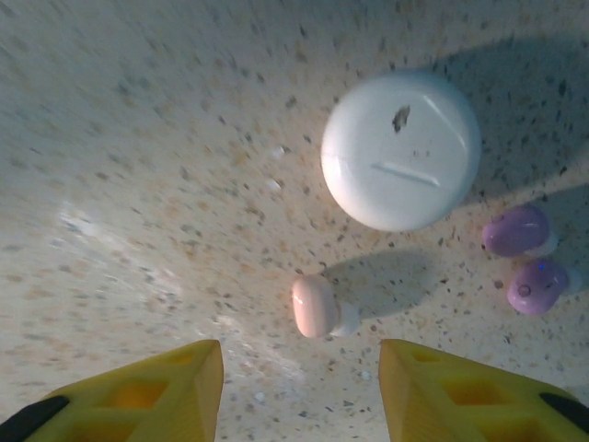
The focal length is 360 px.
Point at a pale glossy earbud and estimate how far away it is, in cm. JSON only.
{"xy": [319, 315], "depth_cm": 11.8}
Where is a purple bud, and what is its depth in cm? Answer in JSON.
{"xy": [518, 230], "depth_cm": 12.2}
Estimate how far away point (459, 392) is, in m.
0.071
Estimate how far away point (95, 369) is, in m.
0.126
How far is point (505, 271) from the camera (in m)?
0.138
